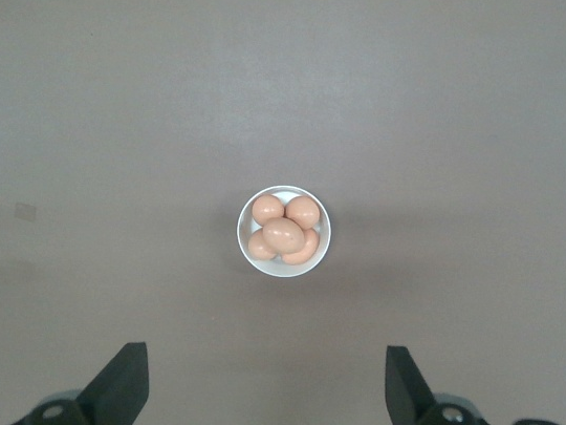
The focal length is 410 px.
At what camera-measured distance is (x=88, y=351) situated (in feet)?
2.00

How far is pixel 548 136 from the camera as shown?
0.53m

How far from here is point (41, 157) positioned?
0.57 metres

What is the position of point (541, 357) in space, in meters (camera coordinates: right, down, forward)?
(0.377, 0.211, 0.575)

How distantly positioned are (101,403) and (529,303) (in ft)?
1.99

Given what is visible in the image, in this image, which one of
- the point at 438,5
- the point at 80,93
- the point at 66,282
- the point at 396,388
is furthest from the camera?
the point at 66,282

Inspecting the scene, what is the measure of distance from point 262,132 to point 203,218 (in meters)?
0.14

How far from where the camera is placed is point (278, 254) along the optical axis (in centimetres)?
52.6

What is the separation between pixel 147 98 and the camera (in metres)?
0.55

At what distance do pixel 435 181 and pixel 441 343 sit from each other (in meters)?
0.24

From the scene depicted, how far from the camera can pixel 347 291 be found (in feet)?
1.88

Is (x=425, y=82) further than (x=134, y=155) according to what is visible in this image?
No

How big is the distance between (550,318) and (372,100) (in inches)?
15.84

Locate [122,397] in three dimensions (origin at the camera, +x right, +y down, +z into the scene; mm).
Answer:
(-51, 58, 129)

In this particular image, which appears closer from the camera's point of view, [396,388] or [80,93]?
[396,388]

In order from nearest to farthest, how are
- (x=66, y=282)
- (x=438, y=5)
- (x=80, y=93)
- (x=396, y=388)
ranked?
(x=396, y=388) < (x=438, y=5) < (x=80, y=93) < (x=66, y=282)

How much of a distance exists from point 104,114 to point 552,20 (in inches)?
23.64

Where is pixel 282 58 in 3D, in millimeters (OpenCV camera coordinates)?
(0, -201, 527)

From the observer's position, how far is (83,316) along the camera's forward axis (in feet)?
1.97

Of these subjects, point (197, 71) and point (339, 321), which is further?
point (339, 321)

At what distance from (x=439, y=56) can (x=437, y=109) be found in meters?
0.07

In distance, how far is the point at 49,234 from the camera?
583 millimetres

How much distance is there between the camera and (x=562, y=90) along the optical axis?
1.687 ft
